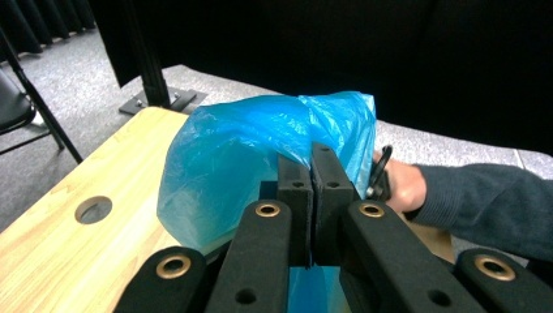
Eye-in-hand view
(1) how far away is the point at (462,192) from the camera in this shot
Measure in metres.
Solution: Around 0.311 meters.
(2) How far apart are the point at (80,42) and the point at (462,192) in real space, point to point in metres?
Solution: My estimate is 2.532 meters.
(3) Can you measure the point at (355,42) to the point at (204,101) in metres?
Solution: That's roughly 0.875 meters.
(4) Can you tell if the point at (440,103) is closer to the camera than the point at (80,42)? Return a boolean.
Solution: true
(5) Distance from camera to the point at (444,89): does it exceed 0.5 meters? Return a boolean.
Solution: true
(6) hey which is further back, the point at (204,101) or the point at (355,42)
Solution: Looks like the point at (204,101).
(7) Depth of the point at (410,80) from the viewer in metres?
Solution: Around 1.189 meters.
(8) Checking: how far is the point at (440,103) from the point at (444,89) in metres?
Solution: Roughly 0.069 meters in a straight line.
